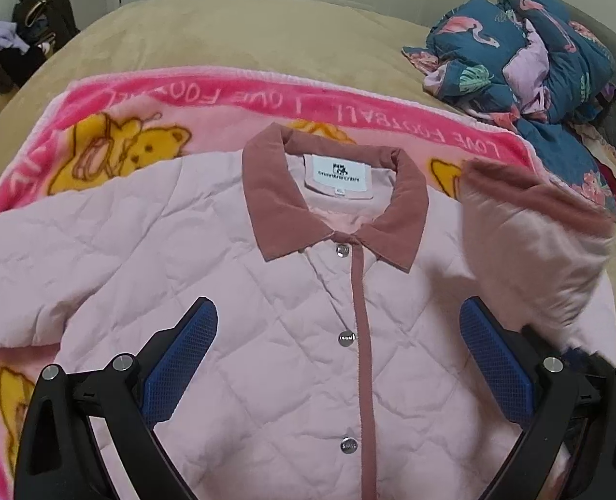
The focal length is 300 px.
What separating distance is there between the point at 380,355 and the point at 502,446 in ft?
0.578

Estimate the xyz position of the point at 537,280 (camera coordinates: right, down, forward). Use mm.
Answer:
(161, 27, 165)

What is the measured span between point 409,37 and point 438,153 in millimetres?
882

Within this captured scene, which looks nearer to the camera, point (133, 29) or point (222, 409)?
point (222, 409)

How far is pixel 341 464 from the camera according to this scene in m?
0.201

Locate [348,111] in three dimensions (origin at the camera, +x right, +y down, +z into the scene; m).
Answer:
(0.069, -0.248, 0.489)

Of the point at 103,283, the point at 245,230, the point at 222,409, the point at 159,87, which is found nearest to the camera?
the point at 222,409

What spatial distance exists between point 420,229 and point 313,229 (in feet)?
0.430

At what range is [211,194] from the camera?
0.312 meters

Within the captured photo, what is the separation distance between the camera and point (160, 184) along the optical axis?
304 millimetres

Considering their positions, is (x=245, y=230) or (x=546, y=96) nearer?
(x=245, y=230)

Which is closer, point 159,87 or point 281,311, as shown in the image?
point 281,311

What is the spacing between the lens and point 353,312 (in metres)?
0.281

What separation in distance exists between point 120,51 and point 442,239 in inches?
34.20

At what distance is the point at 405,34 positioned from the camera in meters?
0.969

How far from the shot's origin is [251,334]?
0.255m

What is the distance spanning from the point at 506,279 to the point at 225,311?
0.241 meters

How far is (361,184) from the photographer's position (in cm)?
37.3

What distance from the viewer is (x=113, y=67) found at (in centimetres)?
49.9

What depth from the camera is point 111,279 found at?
240mm

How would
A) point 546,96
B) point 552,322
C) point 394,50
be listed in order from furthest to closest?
point 394,50 > point 546,96 > point 552,322

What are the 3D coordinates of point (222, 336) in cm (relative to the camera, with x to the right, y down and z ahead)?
(-7.6, 7.7, 24.9)

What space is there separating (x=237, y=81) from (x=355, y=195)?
0.328 m
